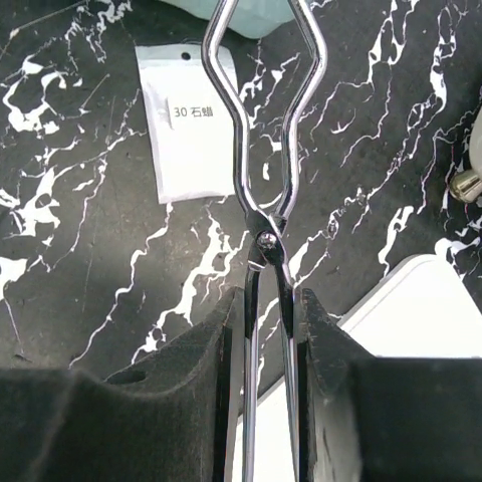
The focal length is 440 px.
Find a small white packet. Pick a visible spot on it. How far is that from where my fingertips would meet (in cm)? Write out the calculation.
Where the fingertips would meet: pixel (268, 297), depth ≈ 14.9 cm
Small white packet: pixel (189, 119), depth ≈ 26.8 cm
Ahead = object depth - fingertip depth = 26.8 - 14.9 = 11.9 cm
Right of the fingertips ≈ -5.6 cm
Down from the fingertips ≈ -9.5 cm
Total distance = √(ahead² + right² + down²) = √(11.9² + (-5.6)² + (-9.5)²) = 16.2 cm
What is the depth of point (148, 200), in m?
0.264
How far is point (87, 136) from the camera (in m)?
0.251
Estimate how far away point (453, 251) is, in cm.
35.7
